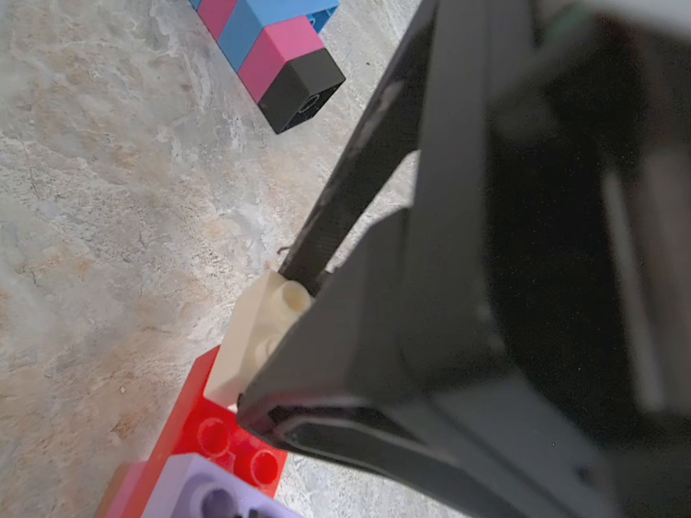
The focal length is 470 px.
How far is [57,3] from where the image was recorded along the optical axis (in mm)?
178

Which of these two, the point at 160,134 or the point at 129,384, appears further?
the point at 160,134

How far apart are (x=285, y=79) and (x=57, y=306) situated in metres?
0.140

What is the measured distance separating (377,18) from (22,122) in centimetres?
23.7

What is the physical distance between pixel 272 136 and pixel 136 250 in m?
0.092

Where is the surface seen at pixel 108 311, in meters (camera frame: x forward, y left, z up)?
(0.153, 0.085, -0.018)

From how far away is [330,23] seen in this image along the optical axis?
0.287 m

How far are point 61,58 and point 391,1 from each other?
9.22 inches

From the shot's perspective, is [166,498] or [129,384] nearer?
[166,498]

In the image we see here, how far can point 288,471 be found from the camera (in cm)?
17.9

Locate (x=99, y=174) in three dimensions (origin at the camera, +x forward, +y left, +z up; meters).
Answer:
(0.167, 0.096, 0.031)

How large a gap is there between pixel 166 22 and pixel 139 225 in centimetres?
10.0

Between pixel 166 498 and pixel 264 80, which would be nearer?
pixel 166 498

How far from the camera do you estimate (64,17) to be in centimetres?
17.8

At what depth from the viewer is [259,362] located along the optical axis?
107 mm

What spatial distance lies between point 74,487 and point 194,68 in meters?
0.172

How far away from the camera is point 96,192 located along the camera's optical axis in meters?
0.164

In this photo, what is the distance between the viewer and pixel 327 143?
25.0 centimetres

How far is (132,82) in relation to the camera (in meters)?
0.189

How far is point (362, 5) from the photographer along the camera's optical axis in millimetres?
314

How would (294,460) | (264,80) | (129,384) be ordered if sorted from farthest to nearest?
(264,80), (294,460), (129,384)

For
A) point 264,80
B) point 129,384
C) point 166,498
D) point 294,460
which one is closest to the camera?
point 166,498

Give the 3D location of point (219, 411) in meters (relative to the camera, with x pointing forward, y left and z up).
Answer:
(0.125, 0.036, -0.040)
